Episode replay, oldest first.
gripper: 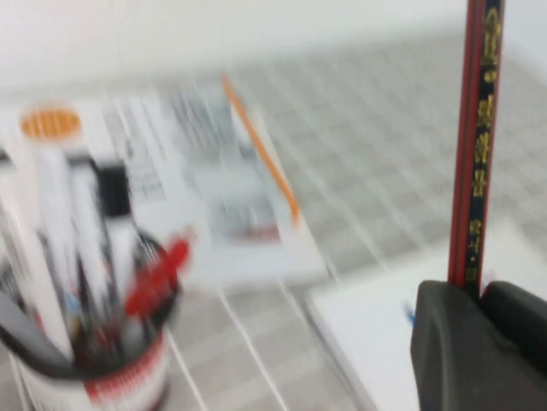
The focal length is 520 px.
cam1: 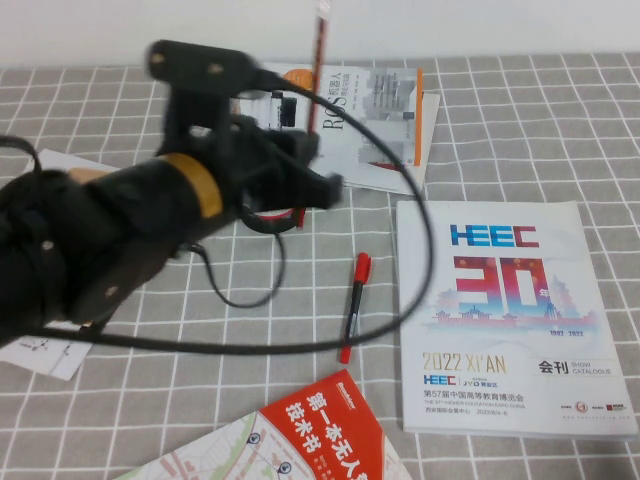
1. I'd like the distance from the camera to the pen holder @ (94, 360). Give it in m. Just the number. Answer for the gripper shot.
0.251
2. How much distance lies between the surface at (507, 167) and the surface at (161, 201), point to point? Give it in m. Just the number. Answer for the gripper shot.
0.376
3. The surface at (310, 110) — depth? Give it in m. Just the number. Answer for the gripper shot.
0.592
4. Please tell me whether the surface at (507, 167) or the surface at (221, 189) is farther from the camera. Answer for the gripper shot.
surface at (507, 167)
